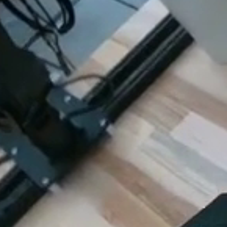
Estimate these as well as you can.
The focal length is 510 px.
How far is the spot at (180,163) from me, looking through this camera? Tell me briefly.
63.6 centimeters, roughly.
Quick one: depth of the spot at (30,224)? Answer in a sentence.
It's about 72.7 centimeters away.
Find the depth of the spot at (18,182). Answer in a sentence.
The spot at (18,182) sits about 78.1 centimeters away.
Let me know the depth of the spot at (174,103). Tell me briefly.
Close to 71.8 centimeters.
20 centimeters: is the spot at (215,216) farther than that from the camera?
No.
How far does the spot at (215,216) sit from the spot at (10,140)? Tell me briefly.
approx 69.0 centimeters
What's the camera's distance to the spot at (194,100)? Tell me briefly.
About 69.5 centimeters from the camera.
